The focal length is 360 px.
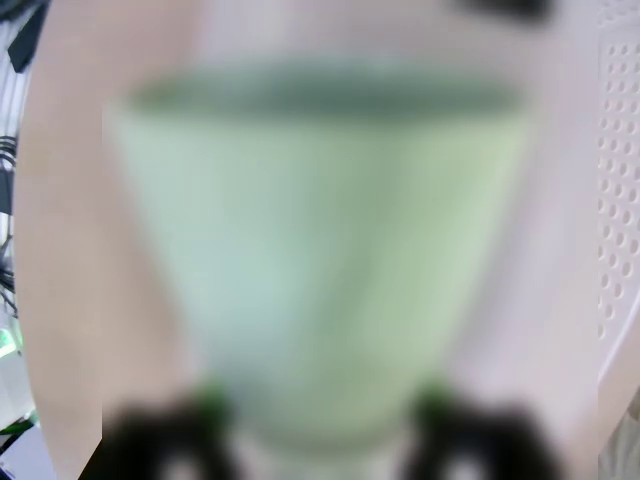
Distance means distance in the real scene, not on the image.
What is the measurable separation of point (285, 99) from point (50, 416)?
39.8cm

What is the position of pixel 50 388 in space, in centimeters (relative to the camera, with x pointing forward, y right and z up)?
(27.6, -27.7, -14.0)

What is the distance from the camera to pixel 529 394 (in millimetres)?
228

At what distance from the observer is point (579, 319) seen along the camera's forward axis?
0.713ft

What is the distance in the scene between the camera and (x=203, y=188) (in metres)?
0.201

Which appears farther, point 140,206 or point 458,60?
point 140,206

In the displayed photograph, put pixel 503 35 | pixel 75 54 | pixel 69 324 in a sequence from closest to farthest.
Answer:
pixel 503 35
pixel 75 54
pixel 69 324

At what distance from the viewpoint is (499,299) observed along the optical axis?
0.703ft

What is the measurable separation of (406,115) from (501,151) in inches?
2.43

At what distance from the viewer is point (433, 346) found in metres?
0.213

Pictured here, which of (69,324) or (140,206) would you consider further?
(69,324)

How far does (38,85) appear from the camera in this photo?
20.7cm

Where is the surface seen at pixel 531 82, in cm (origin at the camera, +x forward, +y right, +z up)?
(18.4, 13.2, 10.7)

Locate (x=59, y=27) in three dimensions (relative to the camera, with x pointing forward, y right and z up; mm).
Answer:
(195, -212, 182)

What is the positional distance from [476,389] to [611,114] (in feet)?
0.707

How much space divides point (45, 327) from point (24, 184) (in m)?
0.130

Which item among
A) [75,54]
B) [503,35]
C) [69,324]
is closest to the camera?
[503,35]

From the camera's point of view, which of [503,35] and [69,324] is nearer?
[503,35]

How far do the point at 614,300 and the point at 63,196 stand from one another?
14.34 inches

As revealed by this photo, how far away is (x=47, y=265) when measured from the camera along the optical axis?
0.795 ft

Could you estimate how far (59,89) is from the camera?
20.8 centimetres

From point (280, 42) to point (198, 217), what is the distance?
4.57 inches

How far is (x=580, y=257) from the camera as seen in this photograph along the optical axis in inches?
8.14
